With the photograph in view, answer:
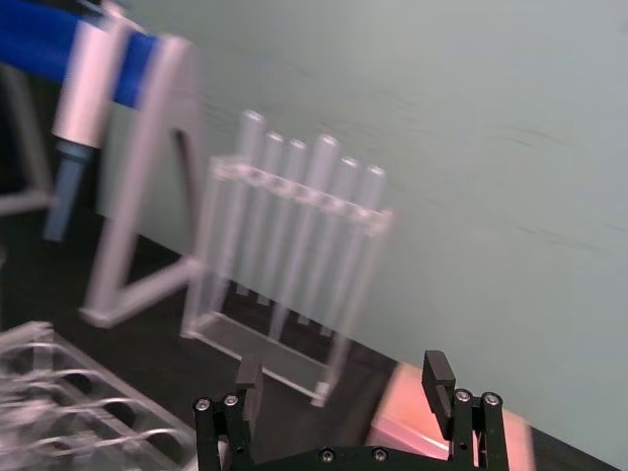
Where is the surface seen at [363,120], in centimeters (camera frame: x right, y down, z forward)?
(8.8, -20.6, 71.2)

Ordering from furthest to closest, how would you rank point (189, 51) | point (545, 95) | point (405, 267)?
point (405, 267) → point (545, 95) → point (189, 51)

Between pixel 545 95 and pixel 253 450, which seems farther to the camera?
pixel 545 95

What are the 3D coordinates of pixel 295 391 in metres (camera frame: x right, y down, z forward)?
(-0.018, 0.152, 0.387)

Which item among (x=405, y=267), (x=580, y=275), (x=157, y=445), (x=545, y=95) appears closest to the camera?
(x=157, y=445)

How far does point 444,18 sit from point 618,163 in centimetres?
33.7

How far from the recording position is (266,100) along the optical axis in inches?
30.72

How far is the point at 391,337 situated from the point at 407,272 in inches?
5.78

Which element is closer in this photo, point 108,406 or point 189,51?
point 108,406

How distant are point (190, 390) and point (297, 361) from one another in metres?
0.114

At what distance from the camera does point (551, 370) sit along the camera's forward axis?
0.692 meters

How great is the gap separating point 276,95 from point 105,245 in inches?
19.53

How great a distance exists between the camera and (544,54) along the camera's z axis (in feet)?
1.893

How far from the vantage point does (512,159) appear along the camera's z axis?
0.628 m

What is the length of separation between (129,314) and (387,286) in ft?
1.596

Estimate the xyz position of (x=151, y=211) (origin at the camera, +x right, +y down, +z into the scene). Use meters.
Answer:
(-0.398, -0.060, 0.974)

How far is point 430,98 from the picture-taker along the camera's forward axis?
0.657 metres

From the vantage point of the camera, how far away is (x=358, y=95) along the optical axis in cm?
70.5

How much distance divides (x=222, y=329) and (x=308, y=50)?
0.535 meters

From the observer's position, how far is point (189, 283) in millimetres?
509

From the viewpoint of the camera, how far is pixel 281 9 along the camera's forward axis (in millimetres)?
725

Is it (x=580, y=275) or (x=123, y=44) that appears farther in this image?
(x=580, y=275)

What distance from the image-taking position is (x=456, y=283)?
71.6cm
